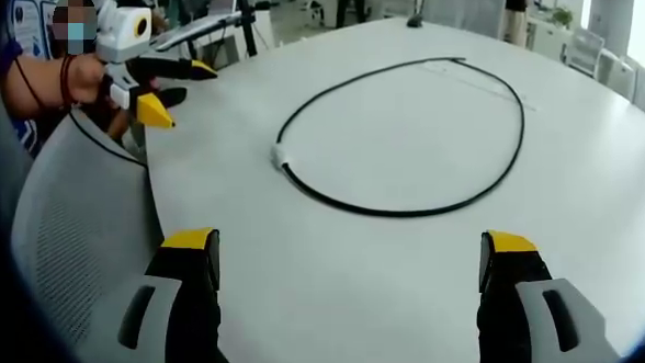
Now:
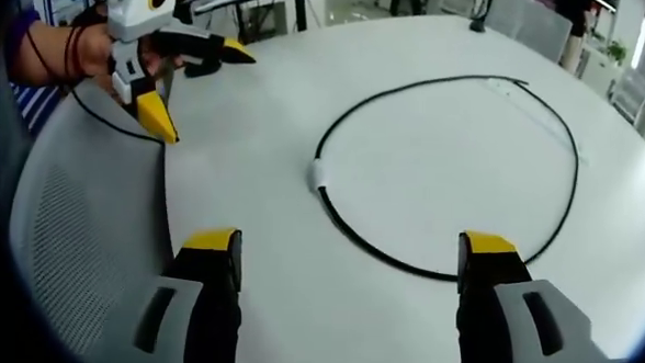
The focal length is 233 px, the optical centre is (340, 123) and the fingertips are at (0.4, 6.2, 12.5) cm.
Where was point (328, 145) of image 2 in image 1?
[287, 132]
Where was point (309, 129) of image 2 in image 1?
[270, 126]
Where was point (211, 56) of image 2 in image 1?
[181, 76]
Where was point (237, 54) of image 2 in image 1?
[203, 71]
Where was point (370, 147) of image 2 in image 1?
[323, 128]
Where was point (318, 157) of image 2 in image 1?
[279, 142]
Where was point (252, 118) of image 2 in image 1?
[220, 129]
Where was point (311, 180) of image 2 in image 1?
[275, 161]
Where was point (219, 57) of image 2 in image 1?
[188, 76]
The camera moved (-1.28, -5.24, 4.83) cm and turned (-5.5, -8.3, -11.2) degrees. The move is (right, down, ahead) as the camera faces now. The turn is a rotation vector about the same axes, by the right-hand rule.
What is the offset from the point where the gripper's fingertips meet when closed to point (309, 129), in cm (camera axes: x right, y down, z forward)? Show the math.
Same point in image 1: (270, 126)
Lens distortion: small
Corrected for the turn = (270, 126) rotated by (5.5, 8.3, 11.2) degrees = (308, 94)
Disparity in y = 94 - 129 = -35 px
Pixels from centre = 94 - 123 = -29 px
Depth = (focal length * move down - pixels from centre * move ahead) / disparity = (233 * (-5.24) - (-29) * 4.83) / (-35) = (-1220.92 - (-140.07)) / (-35) = -1080.85 / (-35) = 30.9 cm
Right of the camera = (x - centre x) * depth / focal length = (309 - 340) * 30.9 / 233 = -4.1 cm
Down from the camera = (y - centre y) * depth / focal length = (129 - 123) * 30.9 / 233 = 0.8 cm
Offset = (right, down, depth) - fingertips = (-4.1, 0.8, 30.9) - (0.4, 6.2, 12.5) = (-4.5, -5.4, 18.4) cm
Between the fingers? no
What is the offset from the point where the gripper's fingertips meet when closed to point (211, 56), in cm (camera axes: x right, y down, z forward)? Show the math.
Same point in image 1: (181, 76)
Lens distortion: too large to triangulate
Depth by eye ≈ 24.1 cm
Right of the camera ≈ -15.6 cm
Down from the camera ≈ -8.0 cm
Offset = (right, down, depth) - fingertips = (-15.6, -8.0, 24.1) - (0.4, 6.2, 12.5) = (-16.0, -14.2, 11.6) cm
Between the fingers? no
